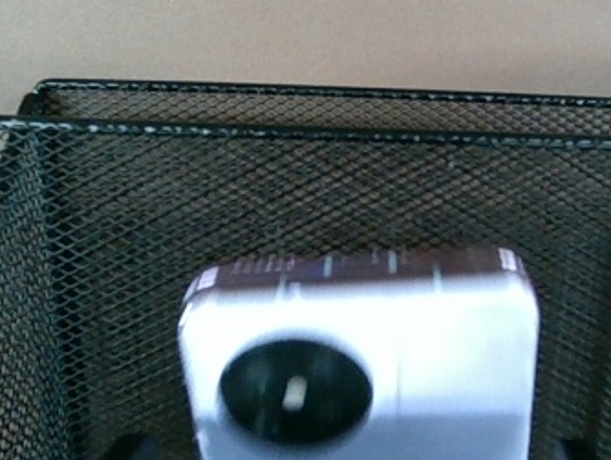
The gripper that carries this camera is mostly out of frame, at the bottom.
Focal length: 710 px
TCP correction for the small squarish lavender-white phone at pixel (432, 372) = Right: 1.6 cm and up: 2.7 cm.
